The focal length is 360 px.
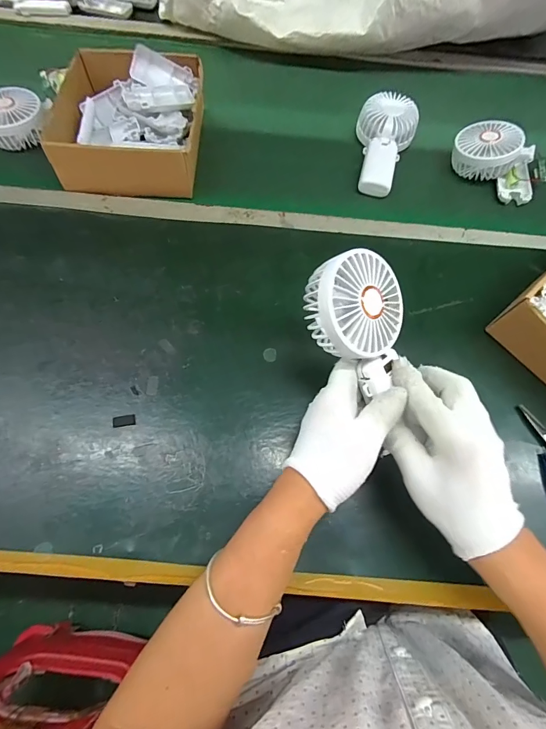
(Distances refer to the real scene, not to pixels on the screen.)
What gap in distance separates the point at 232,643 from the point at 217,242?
0.415 m

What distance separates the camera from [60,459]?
354 millimetres

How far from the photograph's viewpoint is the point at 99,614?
86.4cm

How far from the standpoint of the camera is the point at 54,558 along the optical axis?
32.6 centimetres

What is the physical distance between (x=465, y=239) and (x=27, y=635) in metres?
1.070

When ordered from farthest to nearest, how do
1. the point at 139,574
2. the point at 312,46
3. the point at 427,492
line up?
1. the point at 312,46
2. the point at 139,574
3. the point at 427,492

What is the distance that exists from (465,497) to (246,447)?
0.193m

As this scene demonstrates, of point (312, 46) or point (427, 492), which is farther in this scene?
point (312, 46)

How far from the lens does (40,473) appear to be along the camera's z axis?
0.349 meters

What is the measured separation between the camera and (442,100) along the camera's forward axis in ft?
2.162

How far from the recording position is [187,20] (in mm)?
645

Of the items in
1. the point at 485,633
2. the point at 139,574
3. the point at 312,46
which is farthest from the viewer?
the point at 312,46

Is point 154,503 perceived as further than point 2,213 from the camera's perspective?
No

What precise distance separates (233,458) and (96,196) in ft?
1.303

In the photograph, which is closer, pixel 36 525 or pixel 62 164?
pixel 36 525

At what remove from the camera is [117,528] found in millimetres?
334

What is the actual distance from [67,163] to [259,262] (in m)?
0.271

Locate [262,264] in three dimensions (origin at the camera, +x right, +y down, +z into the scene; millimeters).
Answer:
(-13, -124, 449)

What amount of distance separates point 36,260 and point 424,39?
28.26 inches

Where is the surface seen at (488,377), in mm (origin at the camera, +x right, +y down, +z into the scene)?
(241, 15, 405)

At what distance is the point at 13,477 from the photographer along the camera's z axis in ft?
1.136

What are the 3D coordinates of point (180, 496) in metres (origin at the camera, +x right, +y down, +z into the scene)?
(-0.089, 0.126, 0.348)

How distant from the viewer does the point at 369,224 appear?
48.8cm
